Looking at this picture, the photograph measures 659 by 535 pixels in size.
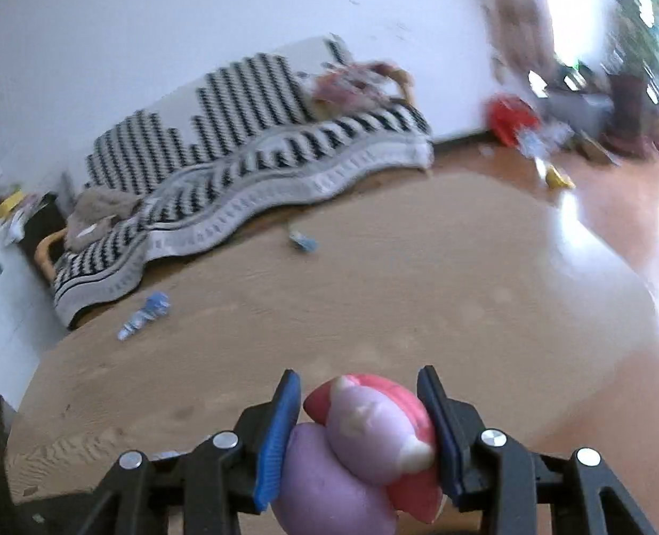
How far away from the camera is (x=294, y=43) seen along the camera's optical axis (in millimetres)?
1397

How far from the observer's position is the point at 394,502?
0.08 metres

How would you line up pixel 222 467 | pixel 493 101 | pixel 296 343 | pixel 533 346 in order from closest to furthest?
pixel 222 467, pixel 533 346, pixel 296 343, pixel 493 101

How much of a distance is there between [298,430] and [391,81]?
1386mm

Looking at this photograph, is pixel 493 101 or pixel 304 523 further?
pixel 493 101

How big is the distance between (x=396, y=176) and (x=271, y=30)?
1140 mm

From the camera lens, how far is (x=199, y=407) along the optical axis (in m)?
0.33

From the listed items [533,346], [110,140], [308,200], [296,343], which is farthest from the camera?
[110,140]

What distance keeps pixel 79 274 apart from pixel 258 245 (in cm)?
95.3

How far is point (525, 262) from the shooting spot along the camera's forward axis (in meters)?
0.36

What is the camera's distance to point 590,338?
0.24 metres

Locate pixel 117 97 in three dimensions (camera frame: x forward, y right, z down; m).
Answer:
(1.338, -1.178, -0.955)

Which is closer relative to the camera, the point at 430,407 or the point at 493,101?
the point at 430,407

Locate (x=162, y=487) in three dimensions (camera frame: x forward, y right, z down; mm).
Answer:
(60, -44, 53)

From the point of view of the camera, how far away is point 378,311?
37.5cm

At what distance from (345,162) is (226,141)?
69.0cm

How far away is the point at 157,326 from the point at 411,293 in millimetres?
423

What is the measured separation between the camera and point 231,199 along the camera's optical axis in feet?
3.51

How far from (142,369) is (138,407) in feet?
0.25

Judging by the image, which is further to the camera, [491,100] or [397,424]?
[491,100]

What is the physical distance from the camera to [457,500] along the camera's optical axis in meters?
0.06

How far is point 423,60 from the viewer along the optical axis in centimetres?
169.6

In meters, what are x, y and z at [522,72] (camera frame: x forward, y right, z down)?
(1.785, 1.361, -1.498)
